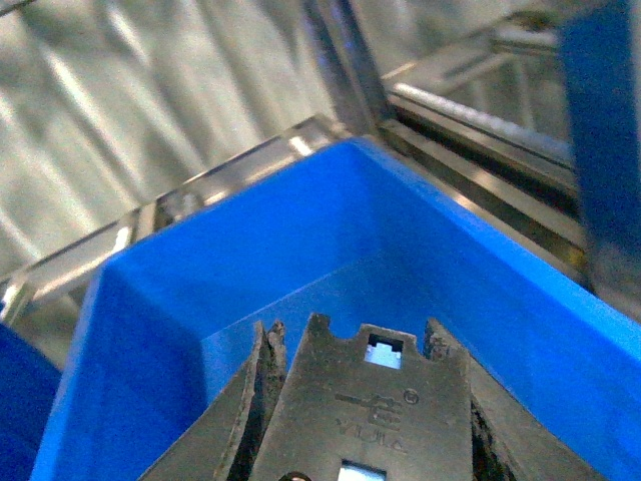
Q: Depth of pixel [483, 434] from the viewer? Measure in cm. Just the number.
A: 6.7
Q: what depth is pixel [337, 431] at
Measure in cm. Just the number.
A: 6.7
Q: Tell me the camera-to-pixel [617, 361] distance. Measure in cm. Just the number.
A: 16.6
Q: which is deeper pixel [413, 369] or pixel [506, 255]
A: pixel [506, 255]
